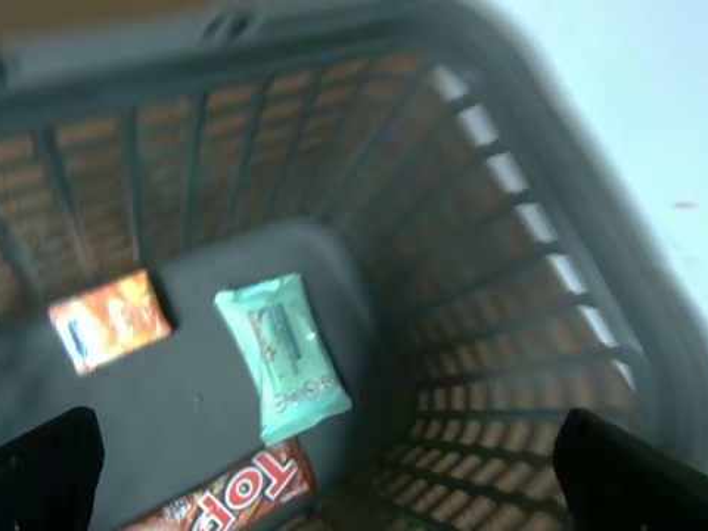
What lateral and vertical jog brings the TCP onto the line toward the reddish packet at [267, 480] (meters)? I'd say 0.044 metres left and 0.241 metres down.
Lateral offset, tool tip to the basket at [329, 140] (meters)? About 0.003 metres right.
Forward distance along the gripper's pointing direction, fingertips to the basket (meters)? Roughly 0.287 metres.
